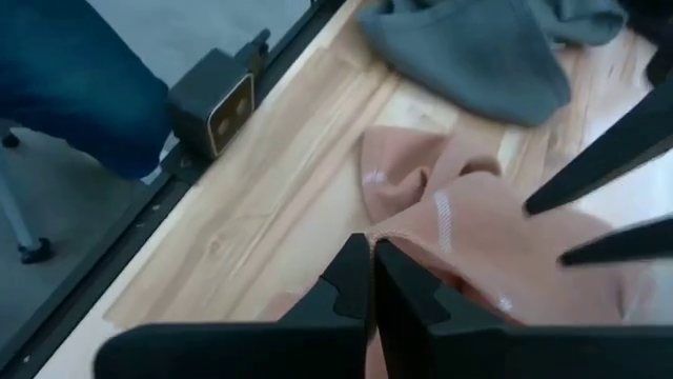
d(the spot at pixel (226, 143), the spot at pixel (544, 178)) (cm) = 26.6
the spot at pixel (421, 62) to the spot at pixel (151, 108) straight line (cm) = 45.7
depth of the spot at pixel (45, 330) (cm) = 16.8
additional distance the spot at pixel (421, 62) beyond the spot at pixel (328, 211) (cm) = 5.0
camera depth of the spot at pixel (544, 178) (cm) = 29.8
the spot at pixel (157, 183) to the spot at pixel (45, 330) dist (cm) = 9.0
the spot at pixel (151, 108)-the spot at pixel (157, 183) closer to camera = spot at pixel (157, 183)
